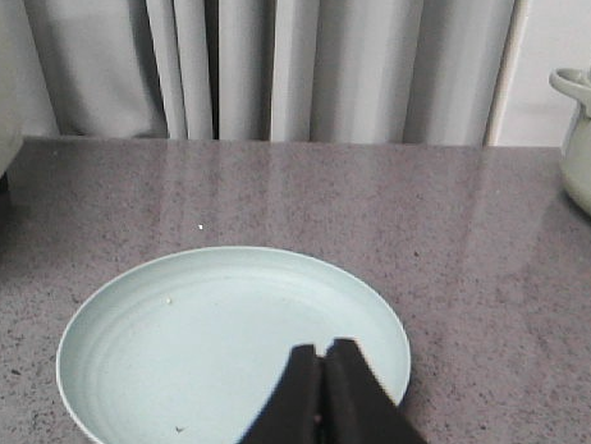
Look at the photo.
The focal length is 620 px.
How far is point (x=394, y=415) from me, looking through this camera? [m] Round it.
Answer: 0.09 m.
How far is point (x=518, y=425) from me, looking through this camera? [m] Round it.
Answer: 0.36 m.
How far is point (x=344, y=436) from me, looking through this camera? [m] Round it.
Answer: 0.08 m.
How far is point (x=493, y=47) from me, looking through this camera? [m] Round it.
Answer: 0.71 m.
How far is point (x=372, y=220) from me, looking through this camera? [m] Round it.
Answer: 0.57 m.
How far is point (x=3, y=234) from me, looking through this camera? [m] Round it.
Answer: 0.51 m.
